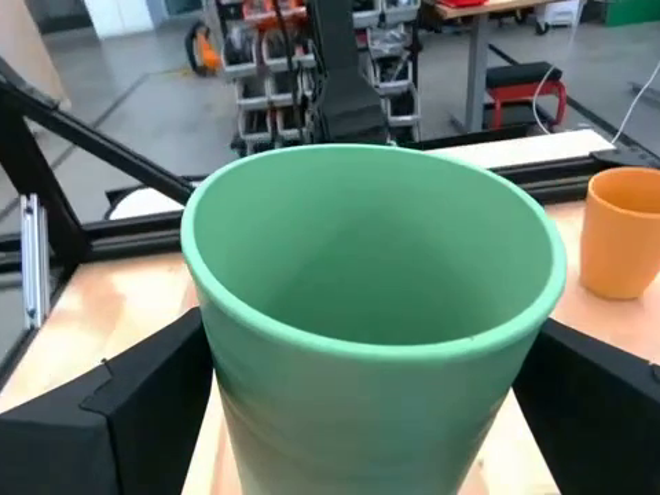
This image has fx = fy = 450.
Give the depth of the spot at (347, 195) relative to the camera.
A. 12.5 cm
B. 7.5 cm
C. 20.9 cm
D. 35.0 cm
A.

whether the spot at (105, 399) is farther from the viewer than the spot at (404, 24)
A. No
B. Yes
A.

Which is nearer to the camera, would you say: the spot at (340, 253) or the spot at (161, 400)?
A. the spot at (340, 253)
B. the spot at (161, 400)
B.

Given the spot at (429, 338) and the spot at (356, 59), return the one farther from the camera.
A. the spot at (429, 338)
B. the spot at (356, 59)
B.

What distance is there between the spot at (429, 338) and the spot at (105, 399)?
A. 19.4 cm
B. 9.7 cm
B.

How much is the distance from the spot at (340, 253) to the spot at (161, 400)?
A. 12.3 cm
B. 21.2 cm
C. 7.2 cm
C.

